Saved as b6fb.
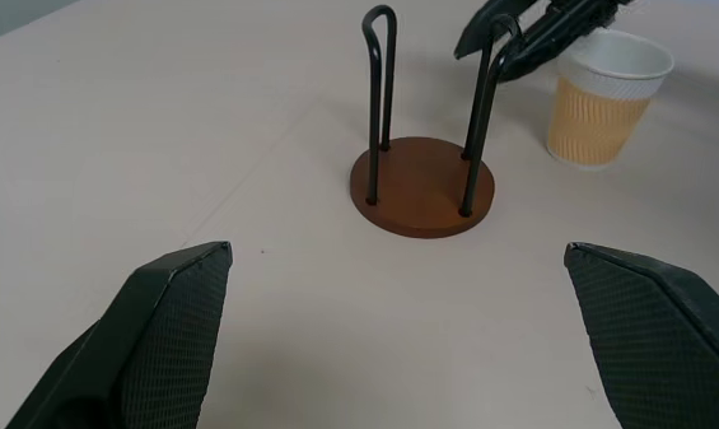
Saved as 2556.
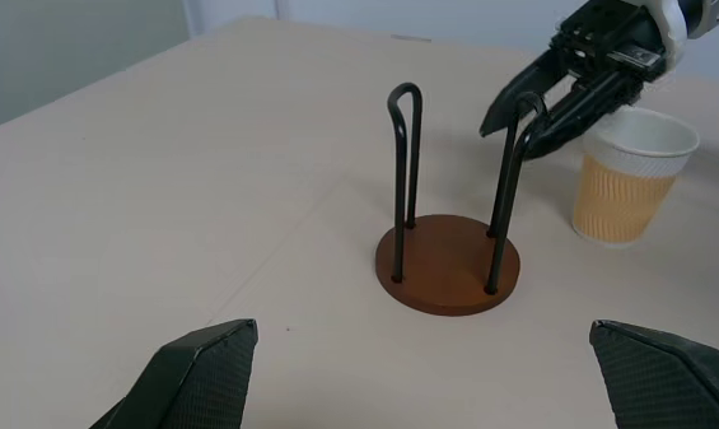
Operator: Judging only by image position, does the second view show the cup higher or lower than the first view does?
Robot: lower
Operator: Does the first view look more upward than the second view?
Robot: no
